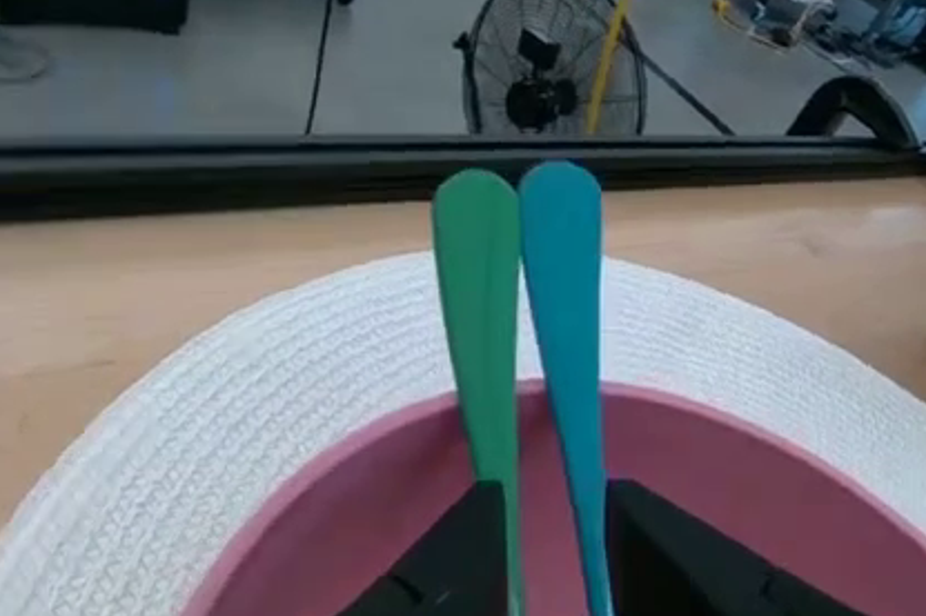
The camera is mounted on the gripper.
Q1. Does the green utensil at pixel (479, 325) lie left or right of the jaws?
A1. left

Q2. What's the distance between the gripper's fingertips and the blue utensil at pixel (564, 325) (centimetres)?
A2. 3.4

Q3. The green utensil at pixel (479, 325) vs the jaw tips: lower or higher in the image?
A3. higher

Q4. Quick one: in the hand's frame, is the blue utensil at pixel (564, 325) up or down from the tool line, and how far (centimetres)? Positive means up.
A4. 2.1

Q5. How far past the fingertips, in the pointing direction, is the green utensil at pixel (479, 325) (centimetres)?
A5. 3.0

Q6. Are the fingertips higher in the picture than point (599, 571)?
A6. yes

